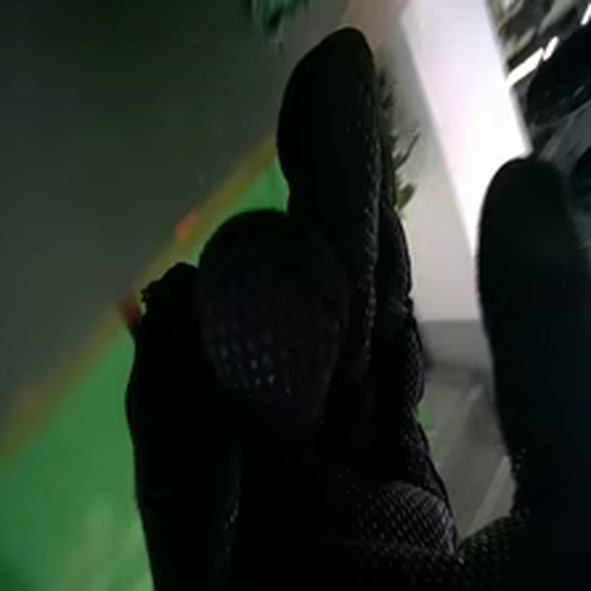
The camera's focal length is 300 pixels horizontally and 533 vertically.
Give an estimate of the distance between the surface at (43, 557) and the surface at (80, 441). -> Approximately 25.1 centimetres.
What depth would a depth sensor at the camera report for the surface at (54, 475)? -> Approximately 110.9 centimetres.
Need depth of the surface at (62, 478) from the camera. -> Approximately 111.6 centimetres.
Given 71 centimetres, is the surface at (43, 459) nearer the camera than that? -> Nope.
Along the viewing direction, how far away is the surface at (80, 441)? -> Approximately 113.7 centimetres.
